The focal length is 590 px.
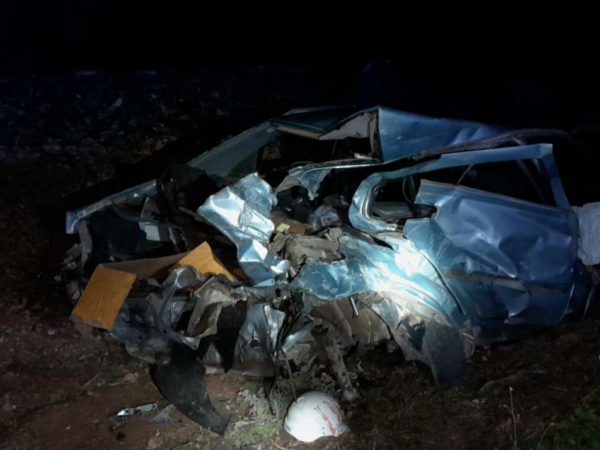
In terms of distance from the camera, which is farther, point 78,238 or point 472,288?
point 78,238

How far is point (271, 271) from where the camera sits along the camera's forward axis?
9.84 ft

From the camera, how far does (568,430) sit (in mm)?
2746

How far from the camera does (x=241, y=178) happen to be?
365cm

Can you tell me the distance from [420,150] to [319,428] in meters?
1.47

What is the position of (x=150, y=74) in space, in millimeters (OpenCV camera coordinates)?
(-1553, -1571, 6183)

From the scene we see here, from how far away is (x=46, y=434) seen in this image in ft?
9.48

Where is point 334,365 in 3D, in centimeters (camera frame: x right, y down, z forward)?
(18, 74, 308)

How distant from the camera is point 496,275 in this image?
9.63 feet

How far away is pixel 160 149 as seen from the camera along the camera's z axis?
5326 millimetres

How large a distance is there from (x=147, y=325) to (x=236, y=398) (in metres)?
0.60

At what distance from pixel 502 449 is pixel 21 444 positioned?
2274 mm

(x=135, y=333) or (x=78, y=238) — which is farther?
(x=78, y=238)

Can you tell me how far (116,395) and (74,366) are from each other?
366 mm

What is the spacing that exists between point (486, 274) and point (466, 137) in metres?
0.72

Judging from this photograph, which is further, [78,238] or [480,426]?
[78,238]

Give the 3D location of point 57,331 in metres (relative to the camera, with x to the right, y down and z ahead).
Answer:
(-1.43, 0.63, 3.54)

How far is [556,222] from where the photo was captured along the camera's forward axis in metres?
2.85

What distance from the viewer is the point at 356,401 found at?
3.03 m

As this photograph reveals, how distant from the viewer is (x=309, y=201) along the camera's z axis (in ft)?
11.0

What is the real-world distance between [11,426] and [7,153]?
9.67 ft
